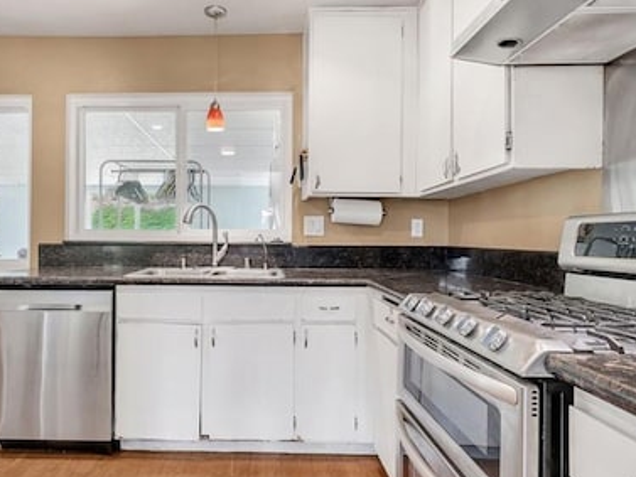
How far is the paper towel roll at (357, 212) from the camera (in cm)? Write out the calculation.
Edges: (329, 210), (385, 213)
Real size ≈ 34.0 cm
Size in the image = √((385 − 329)² + (213 − 210)²) = 56 px
Focal length ≈ 480 px
Distance = focal length × real size ÷ size in the image = 480 × 34.0 ÷ 56 = 291.4 cm
